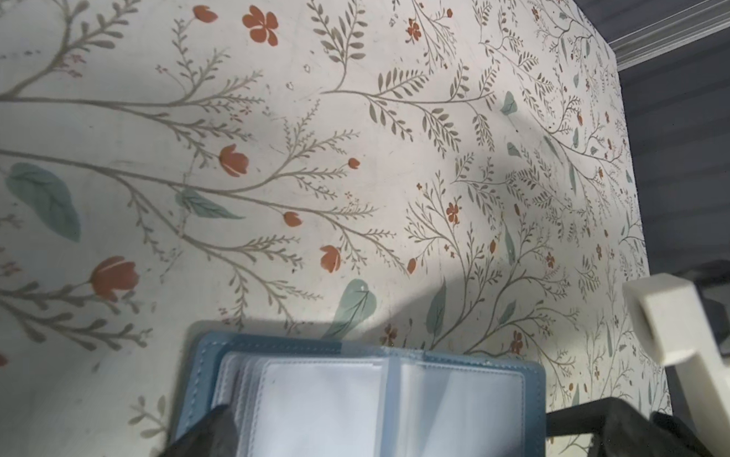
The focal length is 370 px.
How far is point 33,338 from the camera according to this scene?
4.60 inches

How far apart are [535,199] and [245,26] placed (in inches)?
10.13

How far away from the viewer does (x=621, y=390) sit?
0.380 metres

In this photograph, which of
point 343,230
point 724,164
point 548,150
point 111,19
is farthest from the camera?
point 724,164

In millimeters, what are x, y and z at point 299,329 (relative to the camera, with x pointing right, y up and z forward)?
(-26, -39, 163)

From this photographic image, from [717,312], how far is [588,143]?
13.74 inches

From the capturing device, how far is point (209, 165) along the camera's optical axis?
0.490 ft

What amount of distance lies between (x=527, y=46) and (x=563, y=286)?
0.222m

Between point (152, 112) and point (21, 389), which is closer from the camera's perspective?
point (21, 389)

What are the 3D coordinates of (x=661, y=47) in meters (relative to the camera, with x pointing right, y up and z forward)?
(0.506, 0.289, 0.556)

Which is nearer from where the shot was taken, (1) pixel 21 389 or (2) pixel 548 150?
(1) pixel 21 389

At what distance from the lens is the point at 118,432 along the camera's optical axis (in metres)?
0.125

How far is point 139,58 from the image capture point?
14.0 cm

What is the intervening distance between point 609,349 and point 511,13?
0.344 m

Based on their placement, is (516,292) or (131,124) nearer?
(131,124)

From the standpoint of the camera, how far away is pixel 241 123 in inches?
6.24

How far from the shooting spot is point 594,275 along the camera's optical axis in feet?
1.237

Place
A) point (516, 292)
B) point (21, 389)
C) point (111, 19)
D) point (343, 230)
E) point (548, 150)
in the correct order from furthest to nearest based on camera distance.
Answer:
1. point (548, 150)
2. point (516, 292)
3. point (343, 230)
4. point (111, 19)
5. point (21, 389)

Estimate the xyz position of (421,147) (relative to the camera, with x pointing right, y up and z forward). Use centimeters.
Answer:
(3.6, 4.7, 22.6)

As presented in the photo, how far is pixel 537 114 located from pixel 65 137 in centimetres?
34.4

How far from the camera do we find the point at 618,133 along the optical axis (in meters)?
0.513

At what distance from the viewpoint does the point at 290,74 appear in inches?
6.90

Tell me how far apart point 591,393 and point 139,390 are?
1.191 feet
